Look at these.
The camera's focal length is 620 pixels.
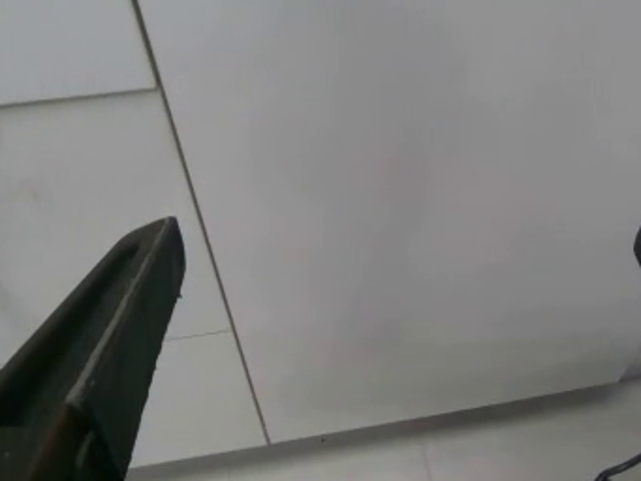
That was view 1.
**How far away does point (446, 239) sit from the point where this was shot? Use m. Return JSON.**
{"value_m": 0.442}

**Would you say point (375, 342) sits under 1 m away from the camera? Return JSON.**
{"value": true}

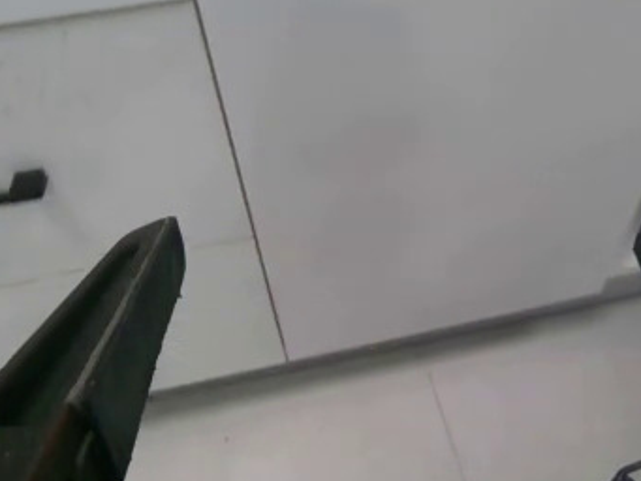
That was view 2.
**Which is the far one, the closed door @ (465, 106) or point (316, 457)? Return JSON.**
{"value": "point (316, 457)"}

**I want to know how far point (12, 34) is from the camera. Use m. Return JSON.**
{"value_m": 0.392}

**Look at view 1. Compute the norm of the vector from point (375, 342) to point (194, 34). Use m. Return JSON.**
{"value_m": 0.320}

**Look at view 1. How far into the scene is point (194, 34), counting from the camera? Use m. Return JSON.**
{"value_m": 0.295}

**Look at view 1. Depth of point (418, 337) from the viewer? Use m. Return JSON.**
{"value_m": 0.540}

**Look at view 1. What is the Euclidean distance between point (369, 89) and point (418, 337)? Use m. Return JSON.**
{"value_m": 0.271}

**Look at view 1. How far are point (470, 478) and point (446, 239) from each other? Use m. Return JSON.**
{"value_m": 0.408}

